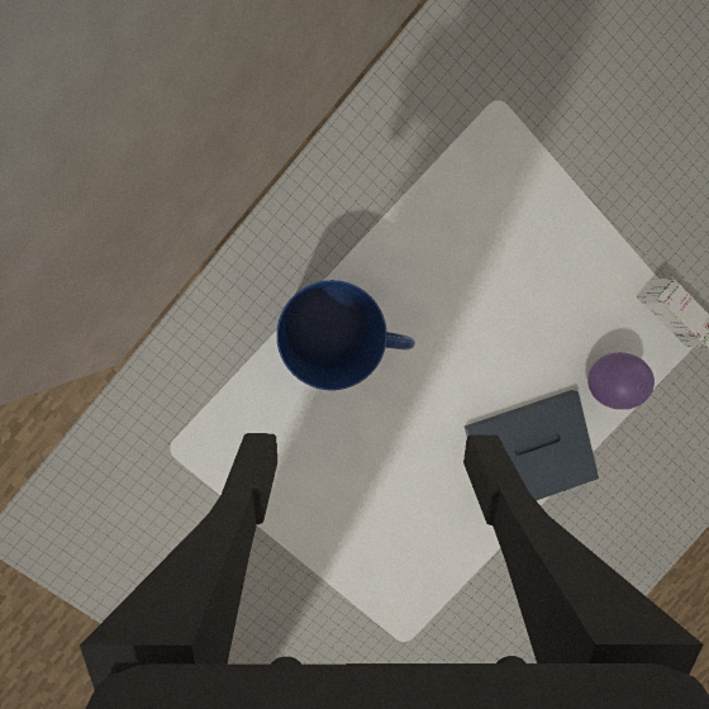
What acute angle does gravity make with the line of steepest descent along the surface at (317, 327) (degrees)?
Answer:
90°.
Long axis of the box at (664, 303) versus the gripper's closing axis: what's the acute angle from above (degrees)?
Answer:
40°.
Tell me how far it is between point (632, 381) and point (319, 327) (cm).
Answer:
29.5 centimetres.
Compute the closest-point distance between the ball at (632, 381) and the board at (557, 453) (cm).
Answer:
1.0 centimetres.
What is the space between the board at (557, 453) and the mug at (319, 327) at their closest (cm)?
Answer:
11.8 centimetres.
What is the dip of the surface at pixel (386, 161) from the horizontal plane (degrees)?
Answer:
0°.
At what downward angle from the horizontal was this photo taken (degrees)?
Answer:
81°.
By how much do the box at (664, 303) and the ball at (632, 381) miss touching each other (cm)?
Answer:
5.5 centimetres.
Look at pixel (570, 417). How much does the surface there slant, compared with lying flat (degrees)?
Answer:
0°.
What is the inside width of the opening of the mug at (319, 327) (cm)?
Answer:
7.9 centimetres.
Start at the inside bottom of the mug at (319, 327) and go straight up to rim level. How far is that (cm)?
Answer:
9.5 centimetres.
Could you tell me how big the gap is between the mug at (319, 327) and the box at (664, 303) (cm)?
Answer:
25.1 centimetres.
